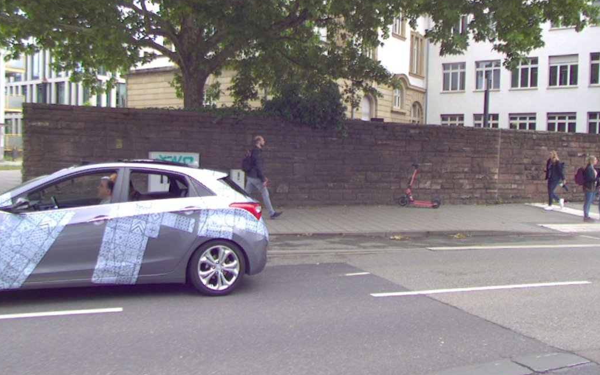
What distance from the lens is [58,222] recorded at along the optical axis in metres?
5.72

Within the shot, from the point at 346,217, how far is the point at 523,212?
18.8ft

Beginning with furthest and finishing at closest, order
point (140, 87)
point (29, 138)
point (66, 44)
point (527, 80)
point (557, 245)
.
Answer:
point (527, 80) → point (140, 87) → point (66, 44) → point (29, 138) → point (557, 245)

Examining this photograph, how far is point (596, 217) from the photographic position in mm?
15592

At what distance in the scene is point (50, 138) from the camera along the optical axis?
41.1ft

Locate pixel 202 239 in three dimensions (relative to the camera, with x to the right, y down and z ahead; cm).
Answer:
(-107, 55, 627)

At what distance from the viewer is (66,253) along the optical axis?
5.71 m

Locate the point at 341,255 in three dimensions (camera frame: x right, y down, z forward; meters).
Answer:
(0.64, 1.03, 9.17)

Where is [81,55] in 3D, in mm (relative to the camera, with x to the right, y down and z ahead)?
(-8798, -5119, 22507)

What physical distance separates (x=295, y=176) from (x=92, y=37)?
27.6 ft

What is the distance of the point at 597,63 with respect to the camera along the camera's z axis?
129 ft

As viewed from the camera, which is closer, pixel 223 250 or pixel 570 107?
pixel 223 250

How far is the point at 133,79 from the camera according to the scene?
36.6 metres

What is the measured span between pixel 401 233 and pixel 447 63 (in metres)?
35.1

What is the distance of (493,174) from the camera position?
18.0 m

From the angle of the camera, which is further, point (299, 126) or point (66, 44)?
point (66, 44)

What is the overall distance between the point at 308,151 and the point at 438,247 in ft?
19.1

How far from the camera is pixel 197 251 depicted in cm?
622

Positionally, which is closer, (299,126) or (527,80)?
(299,126)

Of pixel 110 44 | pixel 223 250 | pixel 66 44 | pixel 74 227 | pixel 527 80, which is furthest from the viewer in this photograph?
pixel 527 80

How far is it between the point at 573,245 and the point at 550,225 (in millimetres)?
3262

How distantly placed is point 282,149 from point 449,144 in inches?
213

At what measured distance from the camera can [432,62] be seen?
41.3 meters
